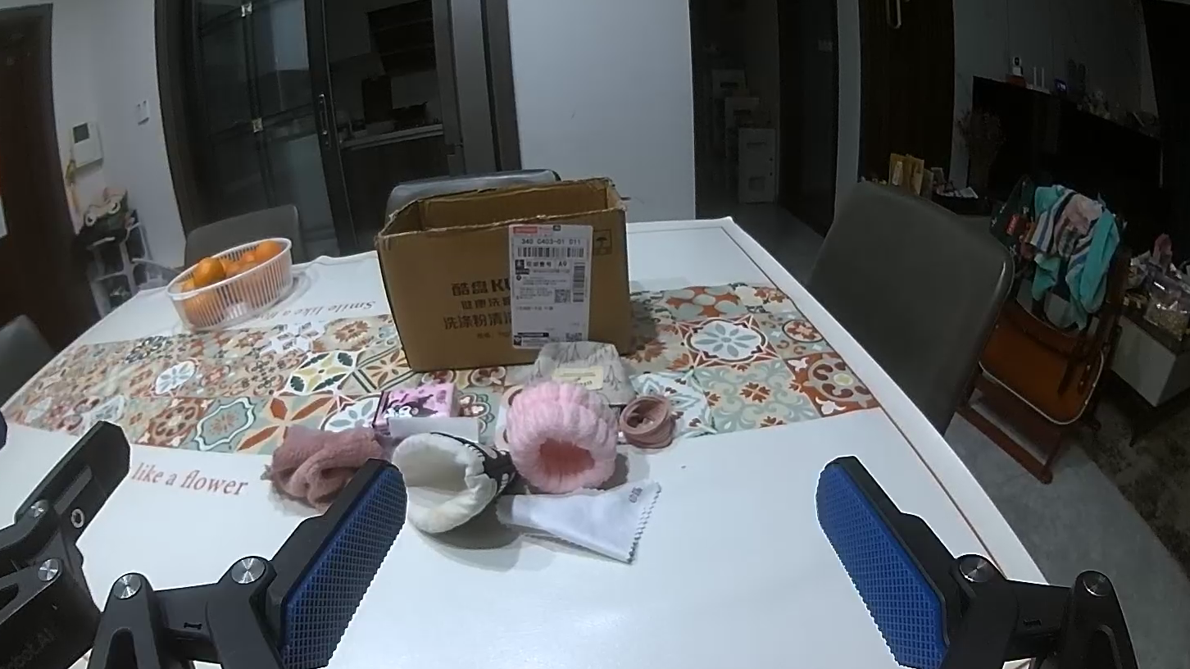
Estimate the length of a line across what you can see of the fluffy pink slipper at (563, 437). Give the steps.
Real size ≈ 7.3 cm
Edge pixels: (506, 437), (615, 437)
Size in the image = 615 - 506 = 109 px
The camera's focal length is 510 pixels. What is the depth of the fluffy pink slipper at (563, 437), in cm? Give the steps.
Distance = focal length * real size / size in the image = 510 * 7.3 / 109 = 34.2 cm
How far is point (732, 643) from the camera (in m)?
0.230
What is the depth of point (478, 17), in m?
1.502
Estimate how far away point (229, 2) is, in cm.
131.7
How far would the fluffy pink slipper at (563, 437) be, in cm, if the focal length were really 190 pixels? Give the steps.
Distance = focal length * real size / size in the image = 190 * 7.3 / 109 = 12.7 cm
